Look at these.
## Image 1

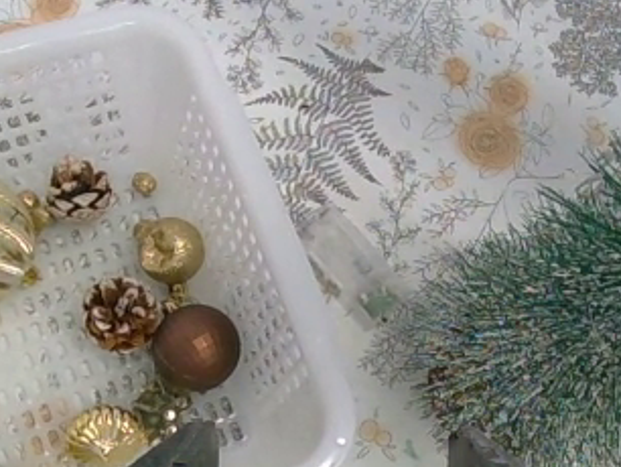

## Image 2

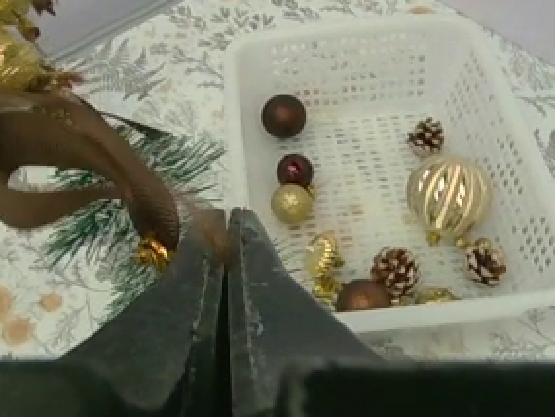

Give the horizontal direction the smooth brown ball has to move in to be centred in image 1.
right
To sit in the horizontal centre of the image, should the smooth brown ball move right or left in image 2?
left
